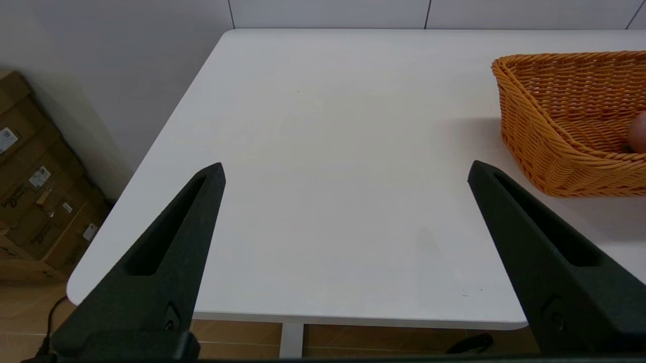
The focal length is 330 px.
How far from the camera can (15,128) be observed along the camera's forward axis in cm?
82.0

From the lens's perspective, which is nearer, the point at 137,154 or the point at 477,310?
the point at 477,310

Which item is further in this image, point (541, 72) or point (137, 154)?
point (137, 154)

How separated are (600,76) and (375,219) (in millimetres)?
344

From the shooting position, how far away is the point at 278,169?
0.387 meters

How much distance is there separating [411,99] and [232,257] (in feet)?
1.130

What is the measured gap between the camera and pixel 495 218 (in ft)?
0.351

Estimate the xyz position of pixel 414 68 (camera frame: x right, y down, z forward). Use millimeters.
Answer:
(148, -200, 553)

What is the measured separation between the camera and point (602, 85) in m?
0.408

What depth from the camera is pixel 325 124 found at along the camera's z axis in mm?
445

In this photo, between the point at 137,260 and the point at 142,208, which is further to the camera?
the point at 142,208

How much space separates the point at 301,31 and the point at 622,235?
0.611m

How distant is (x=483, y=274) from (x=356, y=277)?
0.380 feet

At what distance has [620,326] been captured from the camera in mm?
62

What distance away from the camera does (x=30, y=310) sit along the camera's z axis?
3.233 feet

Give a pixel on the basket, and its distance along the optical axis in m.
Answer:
(545, 152), 0.319 m

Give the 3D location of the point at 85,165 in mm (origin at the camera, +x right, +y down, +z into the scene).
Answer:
(-775, -67, 1029)

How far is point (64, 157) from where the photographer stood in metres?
0.962
